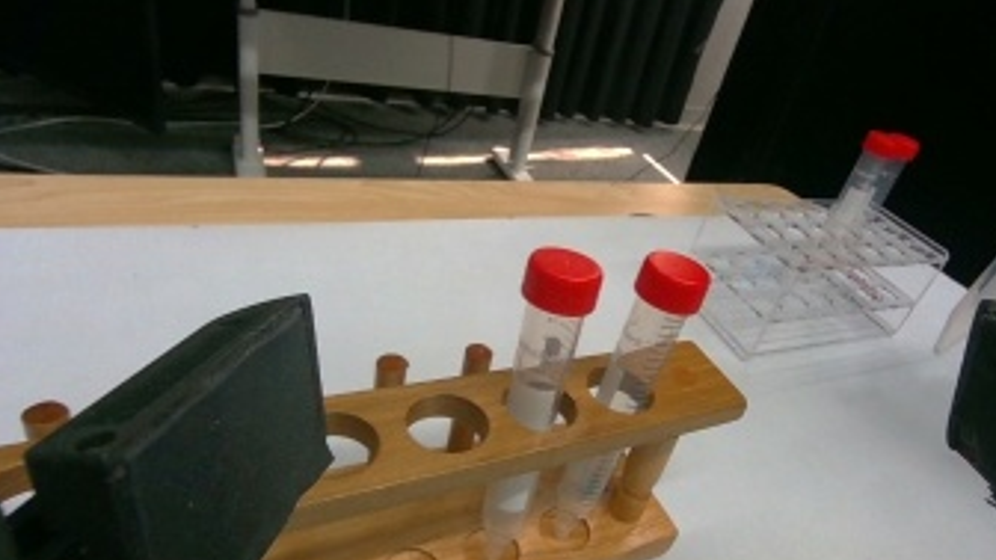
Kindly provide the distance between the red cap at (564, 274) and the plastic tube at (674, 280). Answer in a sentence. The plastic tube at (674, 280) lies at a distance from the red cap at (564, 274) of about 3.6 cm.
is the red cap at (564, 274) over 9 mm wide Yes
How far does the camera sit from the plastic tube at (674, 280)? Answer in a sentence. The estimated depth of the plastic tube at (674, 280) from the camera is 18.4 cm.
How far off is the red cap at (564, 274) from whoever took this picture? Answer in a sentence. Along the camera's viewing axis, the red cap at (564, 274) is 16.7 cm out.
